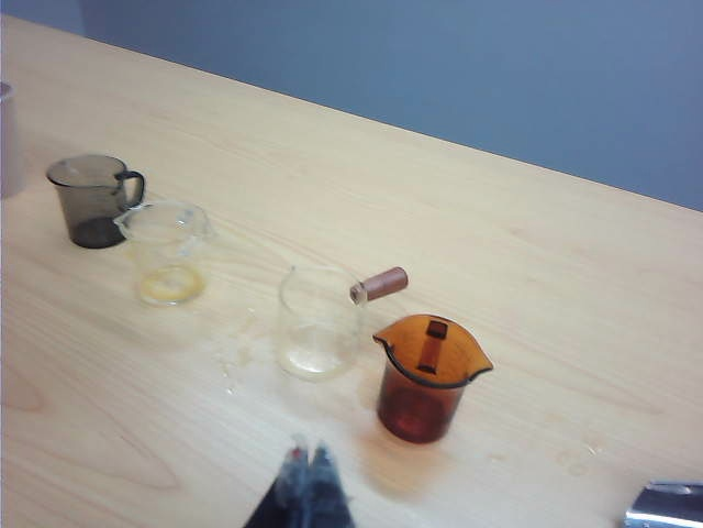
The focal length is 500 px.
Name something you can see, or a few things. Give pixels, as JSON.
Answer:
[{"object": "amber beaker", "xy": [425, 377]}]

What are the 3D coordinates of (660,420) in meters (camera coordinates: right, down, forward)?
(0.211, 0.110, 0.349)

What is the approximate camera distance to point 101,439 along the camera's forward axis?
0.953 feet

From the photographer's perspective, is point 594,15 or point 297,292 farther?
point 594,15

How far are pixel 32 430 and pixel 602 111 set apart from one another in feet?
3.668

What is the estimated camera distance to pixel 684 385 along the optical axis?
378 mm

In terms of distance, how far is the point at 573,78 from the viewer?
1.046 meters

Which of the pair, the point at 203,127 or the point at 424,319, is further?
the point at 203,127

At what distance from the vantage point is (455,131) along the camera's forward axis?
1254mm

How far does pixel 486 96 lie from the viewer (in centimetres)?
116.2

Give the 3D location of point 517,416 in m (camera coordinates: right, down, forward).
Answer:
(0.108, 0.104, 0.338)

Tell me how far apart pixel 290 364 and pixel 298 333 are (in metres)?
0.031

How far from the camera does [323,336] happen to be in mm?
377

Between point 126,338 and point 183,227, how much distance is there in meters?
0.101

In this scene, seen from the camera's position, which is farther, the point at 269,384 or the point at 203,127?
the point at 203,127

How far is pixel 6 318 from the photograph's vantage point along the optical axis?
355mm

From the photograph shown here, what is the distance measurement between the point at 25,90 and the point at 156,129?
0.695 ft

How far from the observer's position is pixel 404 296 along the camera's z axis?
1.394 ft
